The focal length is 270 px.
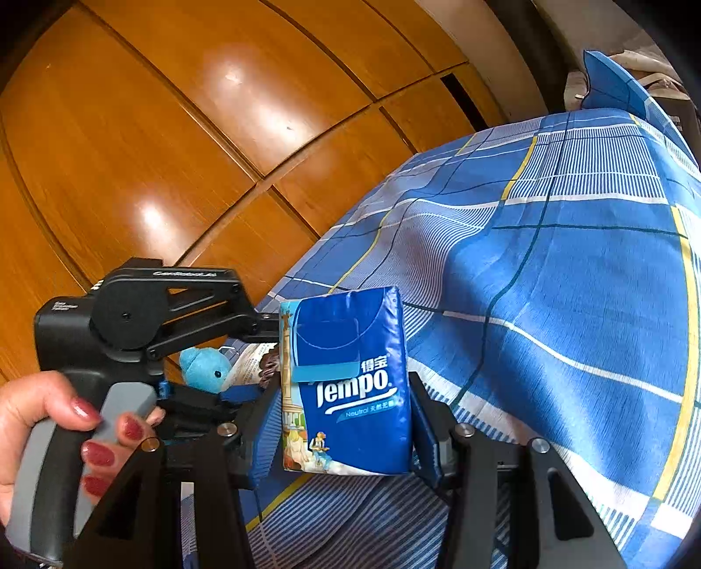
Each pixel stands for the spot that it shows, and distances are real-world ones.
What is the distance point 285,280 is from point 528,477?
452 millimetres

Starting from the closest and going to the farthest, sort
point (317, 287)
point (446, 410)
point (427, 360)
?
point (446, 410), point (427, 360), point (317, 287)

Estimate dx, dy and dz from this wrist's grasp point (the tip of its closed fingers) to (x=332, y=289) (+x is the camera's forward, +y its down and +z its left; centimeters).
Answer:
(18.4, -5.6, 1.6)

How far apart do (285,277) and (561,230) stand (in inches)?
17.19

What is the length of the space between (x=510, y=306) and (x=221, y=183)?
20.47 inches

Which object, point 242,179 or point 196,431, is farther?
point 242,179

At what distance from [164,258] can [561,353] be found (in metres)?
0.555

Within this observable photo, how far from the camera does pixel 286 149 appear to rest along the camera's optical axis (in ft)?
1.617

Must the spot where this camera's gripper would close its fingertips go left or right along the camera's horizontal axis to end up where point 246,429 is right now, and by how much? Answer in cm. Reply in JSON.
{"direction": "left", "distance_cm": 3.4}

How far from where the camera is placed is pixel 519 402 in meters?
0.089

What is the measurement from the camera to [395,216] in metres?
0.311

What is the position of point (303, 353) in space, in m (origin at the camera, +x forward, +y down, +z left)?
(0.109, 0.020, 0.017)

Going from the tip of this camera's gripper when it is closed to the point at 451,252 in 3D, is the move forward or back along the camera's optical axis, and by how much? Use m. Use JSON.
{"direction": "forward", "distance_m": 0.049}

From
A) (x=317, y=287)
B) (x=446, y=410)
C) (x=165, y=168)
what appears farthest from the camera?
(x=165, y=168)

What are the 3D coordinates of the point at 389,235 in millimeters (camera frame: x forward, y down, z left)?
(301, -81, -51)

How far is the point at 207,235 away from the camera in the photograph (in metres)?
0.452

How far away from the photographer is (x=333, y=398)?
0.330 ft

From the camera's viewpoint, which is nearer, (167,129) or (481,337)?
(481,337)

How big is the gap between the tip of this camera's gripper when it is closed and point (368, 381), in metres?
0.032

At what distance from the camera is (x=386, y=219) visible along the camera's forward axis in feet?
1.096

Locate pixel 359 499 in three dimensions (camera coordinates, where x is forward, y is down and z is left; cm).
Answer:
(10.7, 9.5, -0.7)

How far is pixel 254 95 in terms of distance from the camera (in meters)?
0.431

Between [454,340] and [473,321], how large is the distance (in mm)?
16

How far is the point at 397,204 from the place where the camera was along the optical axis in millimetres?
335

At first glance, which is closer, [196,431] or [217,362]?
[196,431]

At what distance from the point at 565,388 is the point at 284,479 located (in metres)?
0.166

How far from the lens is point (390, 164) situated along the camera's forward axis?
0.616 metres
